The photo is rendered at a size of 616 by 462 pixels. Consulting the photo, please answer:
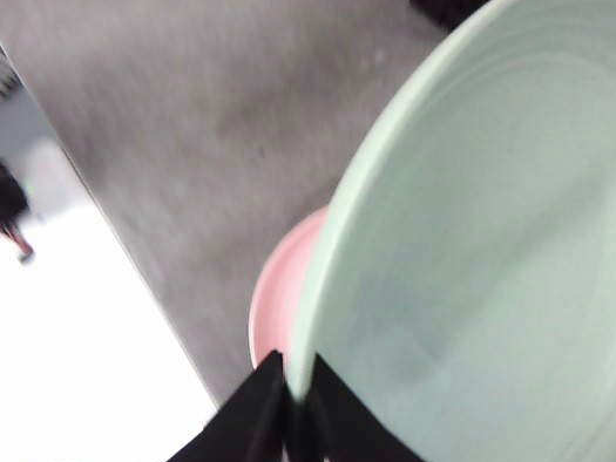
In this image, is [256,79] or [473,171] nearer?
[473,171]

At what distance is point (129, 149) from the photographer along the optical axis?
19.95 inches

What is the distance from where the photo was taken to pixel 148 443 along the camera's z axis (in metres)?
0.418

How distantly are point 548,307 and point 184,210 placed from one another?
35.9 cm

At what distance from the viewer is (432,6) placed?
46.8 cm

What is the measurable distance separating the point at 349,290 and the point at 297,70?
0.413 meters

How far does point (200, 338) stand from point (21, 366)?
168 mm

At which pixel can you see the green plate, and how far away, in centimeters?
(493, 278), 15.1 centimeters

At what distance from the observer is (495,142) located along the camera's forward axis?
0.131 meters

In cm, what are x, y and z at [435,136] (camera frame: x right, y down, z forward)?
(2.8, -2.1, 11.7)

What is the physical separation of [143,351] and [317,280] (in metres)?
0.387

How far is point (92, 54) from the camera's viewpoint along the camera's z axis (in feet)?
1.811

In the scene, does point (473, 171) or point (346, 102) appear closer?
point (473, 171)

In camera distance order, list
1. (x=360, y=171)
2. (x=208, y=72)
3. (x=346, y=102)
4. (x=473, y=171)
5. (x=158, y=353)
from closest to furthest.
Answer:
1. (x=360, y=171)
2. (x=473, y=171)
3. (x=158, y=353)
4. (x=346, y=102)
5. (x=208, y=72)

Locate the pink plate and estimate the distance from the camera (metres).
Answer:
(282, 285), 0.410 metres

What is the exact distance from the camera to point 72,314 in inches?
18.38

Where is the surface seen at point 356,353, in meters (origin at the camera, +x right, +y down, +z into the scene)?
(0.011, 0.029, 0.123)

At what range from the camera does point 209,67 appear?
1.692 ft

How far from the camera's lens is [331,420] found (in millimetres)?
87
